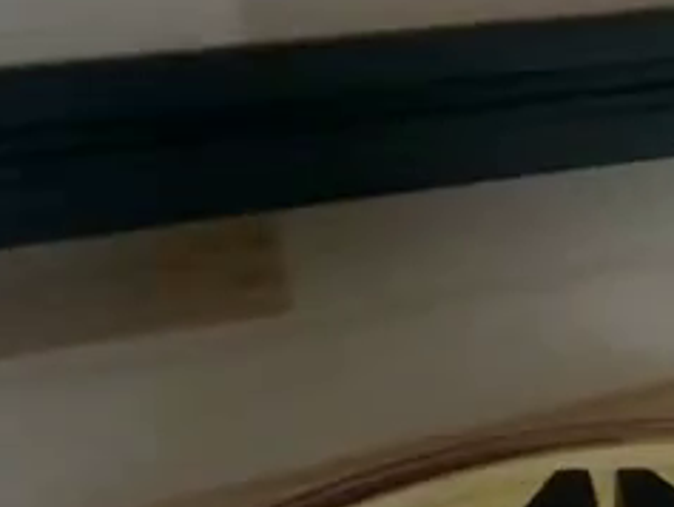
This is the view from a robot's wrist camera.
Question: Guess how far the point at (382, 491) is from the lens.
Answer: roughly 14.6 centimetres

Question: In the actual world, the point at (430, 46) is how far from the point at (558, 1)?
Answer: roughly 2.2 centimetres

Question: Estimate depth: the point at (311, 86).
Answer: roughly 13.3 centimetres

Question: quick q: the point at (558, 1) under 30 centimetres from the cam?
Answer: yes

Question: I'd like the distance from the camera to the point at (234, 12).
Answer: roughly 13.4 centimetres

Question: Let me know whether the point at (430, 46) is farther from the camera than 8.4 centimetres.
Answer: yes

